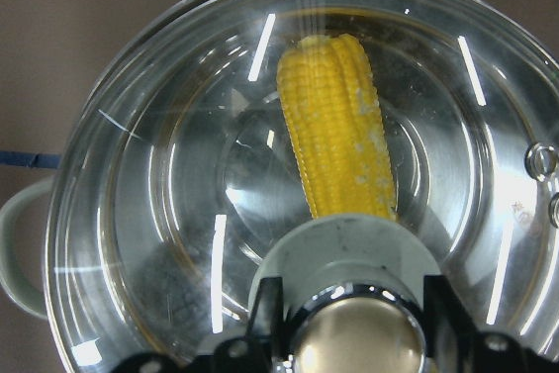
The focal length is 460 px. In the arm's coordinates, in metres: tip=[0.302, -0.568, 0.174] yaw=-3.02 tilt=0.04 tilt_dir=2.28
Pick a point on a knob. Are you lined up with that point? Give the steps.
Knob: at (357, 339)
Spot straight below the gripper: (353, 304)
Gap right in the picture ≈ -0.002 m
Gap up in the picture ≈ 0.002 m
Picture right, in the arm's axes = (cos(yaw), sin(yaw)) = (cos(-3.02), sin(-3.02)) = (-0.993, -0.121)
Picture up, in the arm's axes = (-sin(yaw), cos(yaw)) = (0.121, -0.993)
Move = gap right × picture right + gap up × picture up = -0.002 × (-0.993, -0.121) + 0.002 × (0.121, -0.993) = (0.002, -0.002) m
Goal = tip + move = (0.302, -0.568) + (0.002, -0.002) = (0.304, -0.570) m
Length of the move = √(0.002² + (-0.002)²) = 0.003 m
Lined up (within 0.02 m)? 0.003 < 0.02, so yes
